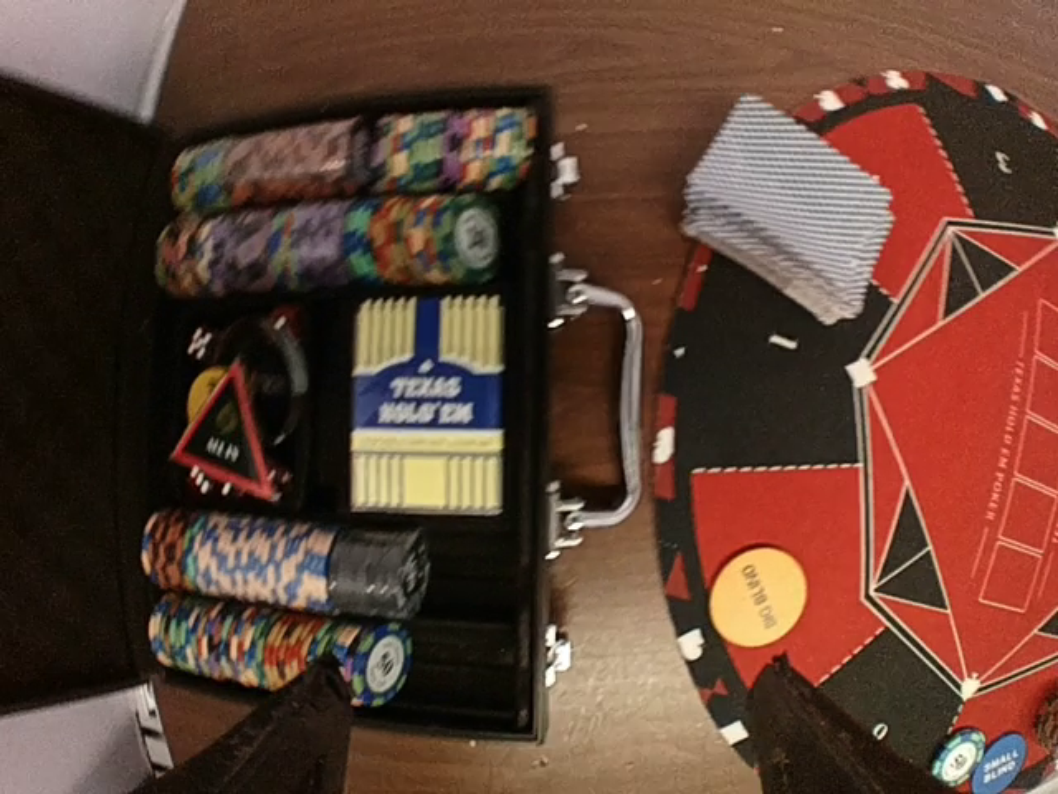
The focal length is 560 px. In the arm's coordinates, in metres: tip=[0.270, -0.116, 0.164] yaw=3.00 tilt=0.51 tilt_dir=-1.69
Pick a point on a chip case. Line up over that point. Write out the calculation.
Chip case: at (471, 654)
Spot straight below the gripper: (558, 554)
Offset right in the picture ≈ -0.041 m
Offset up in the picture ≈ -0.048 m
Picture right, in the arm's axes = (cos(yaw), sin(yaw)) = (cos(3.00), sin(3.00)) = (-0.990, 0.141)
Picture up, in the arm's axes = (-sin(yaw), cos(yaw)) = (-0.141, -0.990)
Move = offset right × picture right + offset up × picture up = -0.041 × (-0.990, 0.141) + (-0.048) × (-0.141, -0.990) = (0.047, 0.042) m
New position = tip + move = (0.270, -0.116) + (0.047, 0.042) = (0.317, -0.074) m
Distance to move = √(0.047² + 0.042²) = 0.063 m
Lined up before moving (within 0.02 m)? 0.063 ≥ 0.02, so no
